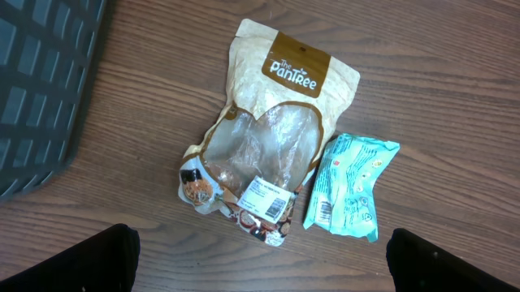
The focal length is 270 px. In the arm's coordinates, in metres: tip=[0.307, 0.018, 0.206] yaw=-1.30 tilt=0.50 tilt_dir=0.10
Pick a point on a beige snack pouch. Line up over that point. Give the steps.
Beige snack pouch: at (246, 170)
Where the gripper would land: (243, 184)
Gap right in the picture: about 0.002 m
Gap up in the picture: about 0.015 m
Picture right, in the arm's axes = (cos(yaw), sin(yaw)) = (cos(-1.30), sin(-1.30)) = (0.267, -0.964)
Picture up, in the arm's axes = (-sin(yaw), cos(yaw)) = (0.964, 0.267)
Move = gap right * picture right + gap up * picture up = 0.002 * (0.267, -0.964) + 0.015 * (0.964, 0.267) = (0.015, 0.002) m
New position = tip + move = (0.307, 0.018) + (0.015, 0.002) = (0.322, 0.020) m
Length of the move = sqrt(0.015^2 + 0.002^2) = 0.015 m
Already lined up (within 0.02 m)? 0.015 < 0.02, so yes
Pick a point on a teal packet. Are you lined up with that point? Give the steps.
Teal packet: at (358, 156)
Where the gripper would land: (243, 184)
Gap right in the picture: about 0.124 m
Gap up in the picture: about 0.031 m
Picture right, in the arm's axes = (cos(yaw), sin(yaw)) = (cos(-1.30), sin(-1.30)) = (0.267, -0.964)
Picture up, in the arm's axes = (-sin(yaw), cos(yaw)) = (0.964, 0.267)
Move = gap right * picture right + gap up * picture up = 0.124 * (0.267, -0.964) + 0.031 * (0.964, 0.267) = (0.063, -0.111) m
New position = tip + move = (0.307, 0.018) + (0.063, -0.111) = (0.370, -0.093) m
Length of the move = sqrt(0.063^2 + (-0.111)^2) = 0.128 m
Lined up (within 0.02 m)? 0.128 >= 0.02, so no
